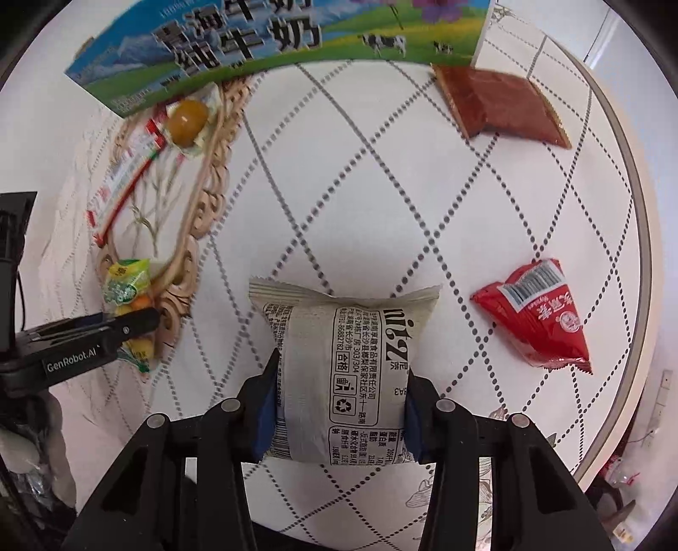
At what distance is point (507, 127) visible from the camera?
0.338 ft

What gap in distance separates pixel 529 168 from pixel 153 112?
1.062 ft

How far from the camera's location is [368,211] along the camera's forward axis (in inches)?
4.67

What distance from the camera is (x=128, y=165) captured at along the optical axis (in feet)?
0.576

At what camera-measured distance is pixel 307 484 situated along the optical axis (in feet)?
0.441

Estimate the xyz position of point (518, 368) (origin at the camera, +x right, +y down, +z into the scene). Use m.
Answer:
(0.092, 0.042, 0.107)

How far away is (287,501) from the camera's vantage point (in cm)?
13.6

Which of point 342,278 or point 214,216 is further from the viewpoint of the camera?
point 214,216

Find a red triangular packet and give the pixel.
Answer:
[538, 314]

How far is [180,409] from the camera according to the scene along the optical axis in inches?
6.19

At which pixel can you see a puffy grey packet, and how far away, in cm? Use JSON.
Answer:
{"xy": [343, 373], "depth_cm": 8.2}

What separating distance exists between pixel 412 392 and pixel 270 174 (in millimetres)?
129

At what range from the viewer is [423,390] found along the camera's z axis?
0.080 metres

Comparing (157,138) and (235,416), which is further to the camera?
(157,138)

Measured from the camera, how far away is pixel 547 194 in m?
0.101

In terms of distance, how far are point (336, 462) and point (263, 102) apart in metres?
0.204

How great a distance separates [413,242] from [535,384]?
0.334 feet

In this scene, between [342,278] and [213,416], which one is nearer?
[213,416]

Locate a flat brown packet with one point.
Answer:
(500,106)

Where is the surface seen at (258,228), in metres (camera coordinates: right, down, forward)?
(-0.044, -0.032, 0.138)
